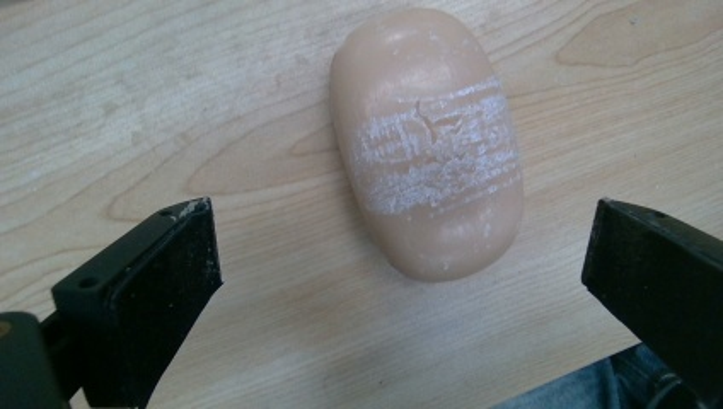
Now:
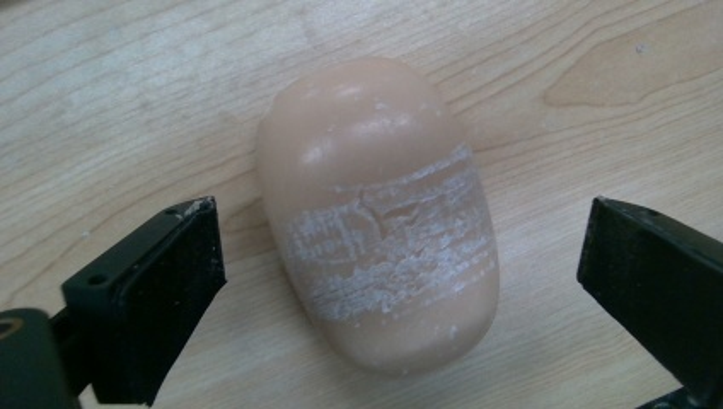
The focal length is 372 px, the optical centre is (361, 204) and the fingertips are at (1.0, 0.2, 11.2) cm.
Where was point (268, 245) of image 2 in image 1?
[330, 166]
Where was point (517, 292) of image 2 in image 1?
[536, 223]
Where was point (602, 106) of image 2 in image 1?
[604, 67]
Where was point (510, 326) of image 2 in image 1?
[530, 255]
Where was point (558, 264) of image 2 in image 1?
[570, 201]
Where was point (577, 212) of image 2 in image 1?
[584, 156]
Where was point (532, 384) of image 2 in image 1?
[549, 312]
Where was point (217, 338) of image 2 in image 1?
[277, 250]
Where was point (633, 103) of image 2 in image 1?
[629, 65]
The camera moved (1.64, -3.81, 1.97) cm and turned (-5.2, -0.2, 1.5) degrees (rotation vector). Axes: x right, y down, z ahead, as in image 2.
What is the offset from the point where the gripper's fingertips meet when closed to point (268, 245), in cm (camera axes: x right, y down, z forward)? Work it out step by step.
In image 1: (330, 166)
Lens distortion: small
With the camera's turn undone = (330, 166) rotated by (5.2, 0.2, -1.5) degrees = (329, 132)
Disparity in y = 132 - 245 = -113 px
Pixels from centre = 132 - 204 = -72 px
Depth = (focal length × move down - pixels from centre × move ahead) / disparity = (372 × (-3.81) - (-72) × 1.97) / (-113) = (-1417.32 - (-141.84)) / (-113) = -1275.48 / (-113) = 11.3 cm
Right of the camera = (x - centre x) × depth / focal length = (268 - 361) × 11.3 / 372 = -2.8 cm
Down from the camera = (y - centre y) × depth / focal length = (245 - 204) × 11.3 / 372 = 1.2 cm
Offset = (right, down, depth) - fingertips = (-2.8, 1.2, 11.3) - (1.0, 0.2, 11.2) = (-3.8, 1.0, 0.1) cm
Between the fingers? maybe
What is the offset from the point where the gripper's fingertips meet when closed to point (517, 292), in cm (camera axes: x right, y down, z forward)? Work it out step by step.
In image 1: (536, 223)
Lens distortion: small
With the camera's turn undone = (536, 223) rotated by (5.2, 0.2, -1.5) degrees = (538, 185)
Disparity in y = 185 - 292 = -107 px
Pixels from centre = 185 - 204 = -19 px
Depth = (focal length × move down - pixels from centre × move ahead) / disparity = (372 × (-3.81) - (-19) × 1.97) / (-107) = (-1417.32 - (-37.43)) / (-107) = -1379.89 / (-107) = 12.9 cm
Right of the camera = (x - centre x) × depth / focal length = (517 - 361) × 12.9 / 372 = 5.4 cm
Down from the camera = (y - centre y) × depth / focal length = (292 - 204) × 12.9 / 372 = 3.1 cm
Offset = (right, down, depth) - fingertips = (5.4, 3.1, 12.9) - (1.0, 0.2, 11.2) = (4.4, 2.9, 1.7) cm
Between the fingers? no
